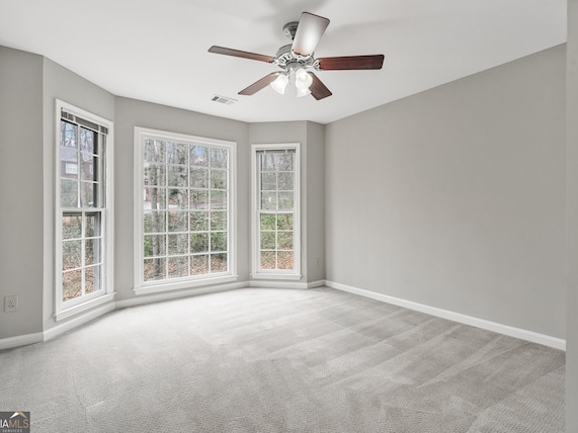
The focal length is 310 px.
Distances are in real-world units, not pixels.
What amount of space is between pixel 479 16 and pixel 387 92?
1.48 meters

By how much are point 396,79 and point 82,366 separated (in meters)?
3.96

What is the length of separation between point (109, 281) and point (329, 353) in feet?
9.16

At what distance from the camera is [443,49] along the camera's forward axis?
2734mm

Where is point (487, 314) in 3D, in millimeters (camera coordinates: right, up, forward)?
(2027, -998, 3170)

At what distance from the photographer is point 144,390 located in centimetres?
211

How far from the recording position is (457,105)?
3.37m

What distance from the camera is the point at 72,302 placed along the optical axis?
3.30 meters

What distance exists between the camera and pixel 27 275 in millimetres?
2836

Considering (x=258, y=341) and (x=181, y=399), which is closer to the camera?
(x=181, y=399)

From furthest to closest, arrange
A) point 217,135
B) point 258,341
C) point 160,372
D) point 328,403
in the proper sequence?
point 217,135
point 258,341
point 160,372
point 328,403

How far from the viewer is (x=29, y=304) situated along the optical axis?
112 inches

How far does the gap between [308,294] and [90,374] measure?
285 centimetres

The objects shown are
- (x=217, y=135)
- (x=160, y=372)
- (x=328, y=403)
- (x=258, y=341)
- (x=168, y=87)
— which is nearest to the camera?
(x=328, y=403)

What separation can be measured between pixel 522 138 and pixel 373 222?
1953mm

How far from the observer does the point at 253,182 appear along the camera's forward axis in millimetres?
4978

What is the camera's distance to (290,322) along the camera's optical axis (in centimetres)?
342

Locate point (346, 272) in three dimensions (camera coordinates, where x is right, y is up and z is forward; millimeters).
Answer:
(886, -862, 4764)

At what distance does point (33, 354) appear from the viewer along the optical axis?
2.64 metres

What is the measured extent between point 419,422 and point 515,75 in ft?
10.1

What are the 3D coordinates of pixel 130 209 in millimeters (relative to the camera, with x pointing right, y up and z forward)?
(-2032, 84, 3978)

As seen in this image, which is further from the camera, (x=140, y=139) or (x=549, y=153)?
(x=140, y=139)

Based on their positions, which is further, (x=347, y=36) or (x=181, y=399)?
(x=347, y=36)
